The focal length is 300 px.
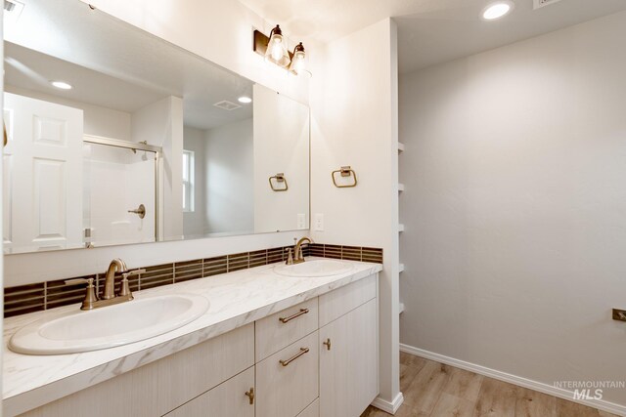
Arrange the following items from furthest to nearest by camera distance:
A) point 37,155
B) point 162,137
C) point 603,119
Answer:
point 603,119 → point 162,137 → point 37,155

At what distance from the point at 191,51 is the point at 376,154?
1.15m

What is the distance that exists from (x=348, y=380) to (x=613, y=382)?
1.64m

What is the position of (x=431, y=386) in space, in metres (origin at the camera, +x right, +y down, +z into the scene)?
(0.81, 1.22, 2.03)

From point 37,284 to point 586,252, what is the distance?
276cm

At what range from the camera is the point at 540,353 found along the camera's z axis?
6.49ft

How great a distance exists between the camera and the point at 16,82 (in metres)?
0.99

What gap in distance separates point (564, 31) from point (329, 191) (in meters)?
1.82

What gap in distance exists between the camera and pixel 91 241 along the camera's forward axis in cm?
114

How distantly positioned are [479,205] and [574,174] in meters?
0.56

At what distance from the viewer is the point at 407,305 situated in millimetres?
2518

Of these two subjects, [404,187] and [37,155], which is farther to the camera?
[404,187]

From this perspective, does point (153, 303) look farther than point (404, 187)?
No

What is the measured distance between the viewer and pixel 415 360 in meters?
2.38

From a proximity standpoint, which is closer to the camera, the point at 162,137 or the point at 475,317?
the point at 162,137

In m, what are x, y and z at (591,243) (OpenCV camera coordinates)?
(1.71, 0.22, 1.82)

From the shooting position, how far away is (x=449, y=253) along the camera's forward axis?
232cm

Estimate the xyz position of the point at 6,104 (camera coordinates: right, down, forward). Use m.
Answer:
(-0.98, -0.34, 0.95)

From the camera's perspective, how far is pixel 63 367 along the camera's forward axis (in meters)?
0.65

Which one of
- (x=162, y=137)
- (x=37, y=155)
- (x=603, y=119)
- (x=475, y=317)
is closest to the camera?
(x=37, y=155)

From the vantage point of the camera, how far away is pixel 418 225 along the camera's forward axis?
2459 mm

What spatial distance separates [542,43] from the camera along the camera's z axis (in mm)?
1974

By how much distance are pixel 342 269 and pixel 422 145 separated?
1.35 metres
